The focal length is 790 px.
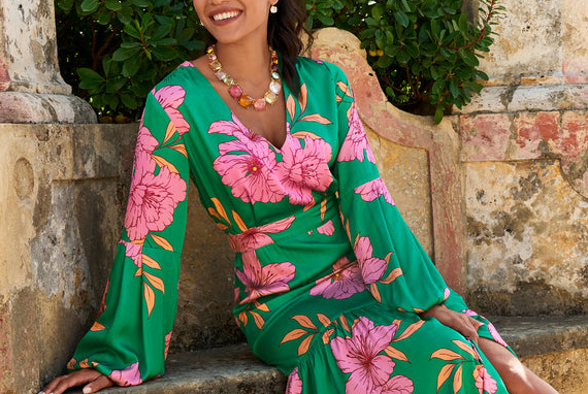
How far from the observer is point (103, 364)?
7.65ft

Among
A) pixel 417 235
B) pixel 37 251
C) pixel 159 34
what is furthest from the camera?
pixel 417 235

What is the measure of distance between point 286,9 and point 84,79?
75cm

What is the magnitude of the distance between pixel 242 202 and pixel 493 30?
1388 mm

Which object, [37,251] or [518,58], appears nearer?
[37,251]

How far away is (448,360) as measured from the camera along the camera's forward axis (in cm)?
211

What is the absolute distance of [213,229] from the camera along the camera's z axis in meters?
2.91

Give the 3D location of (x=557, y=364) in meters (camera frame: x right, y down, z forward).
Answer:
(0.98, 0.63, 2.96)

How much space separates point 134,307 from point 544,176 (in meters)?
1.74

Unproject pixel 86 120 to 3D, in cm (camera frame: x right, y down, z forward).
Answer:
(-70, -26, 265)

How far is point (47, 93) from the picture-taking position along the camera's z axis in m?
2.49

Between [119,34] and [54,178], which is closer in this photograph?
[54,178]

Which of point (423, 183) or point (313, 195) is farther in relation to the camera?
point (423, 183)

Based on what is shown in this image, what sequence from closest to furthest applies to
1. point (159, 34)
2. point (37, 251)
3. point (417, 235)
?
point (37, 251)
point (159, 34)
point (417, 235)

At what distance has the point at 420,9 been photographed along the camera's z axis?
310cm

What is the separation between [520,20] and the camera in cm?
319

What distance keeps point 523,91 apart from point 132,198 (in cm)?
166

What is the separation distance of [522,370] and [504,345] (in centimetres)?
13

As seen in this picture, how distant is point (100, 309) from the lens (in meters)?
2.42

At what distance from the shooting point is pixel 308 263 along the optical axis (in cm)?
256

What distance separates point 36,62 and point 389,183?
1.43 metres

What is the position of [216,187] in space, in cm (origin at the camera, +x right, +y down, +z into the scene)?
(-25, -3, 252)

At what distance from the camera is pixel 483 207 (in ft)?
10.6
